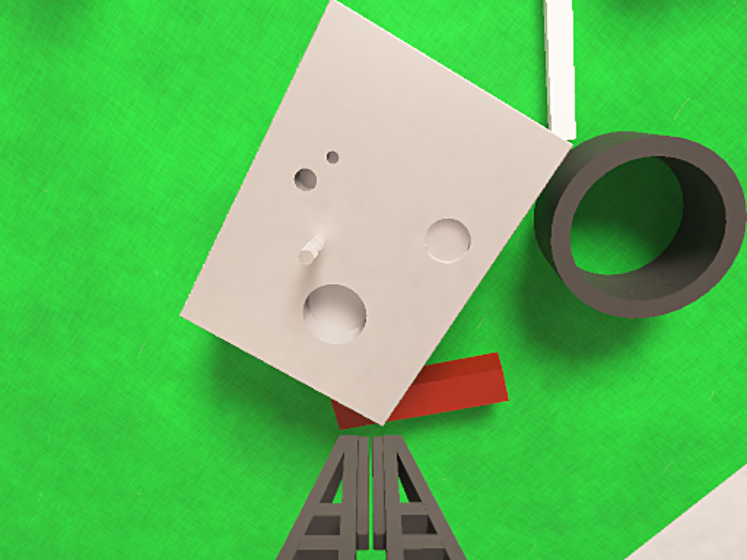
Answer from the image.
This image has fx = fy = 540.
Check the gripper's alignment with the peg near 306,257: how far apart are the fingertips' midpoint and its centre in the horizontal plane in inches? Approx. 1.6 in
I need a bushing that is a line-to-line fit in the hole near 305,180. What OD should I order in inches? Approx. 0.4 in
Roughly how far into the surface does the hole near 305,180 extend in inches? Approx. 0.4 in
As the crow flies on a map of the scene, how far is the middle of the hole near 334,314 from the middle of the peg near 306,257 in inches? Approx. 1.5 in
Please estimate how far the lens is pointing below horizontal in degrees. Approx. 71 deg
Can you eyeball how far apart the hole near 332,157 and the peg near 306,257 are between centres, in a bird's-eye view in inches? Approx. 1.6 in
